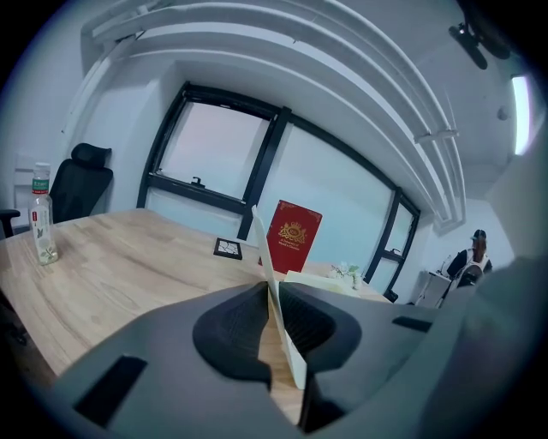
The estimated depth of the point at column 236, row 218 from the camera is 99.6 centimeters.
From where the picture was taken, the point at column 337, row 153 is about 110.0 centimeters away.
A string stretched from the point at column 187, row 223 to the point at column 236, row 218 would measure 40.7 centimeters.
Judging by eye, the point at column 187, row 223 is 92.5 centimeters from the camera.
The point at column 184, row 261 sits 33.8 centimeters from the camera.
The depth of the point at column 372, row 117 is 75.1 centimeters.
The point at column 225, row 229 has a depth from the camera of 99.3 centimeters.
The camera sees the point at column 320, row 176 at a depth of 110.4 centimeters.
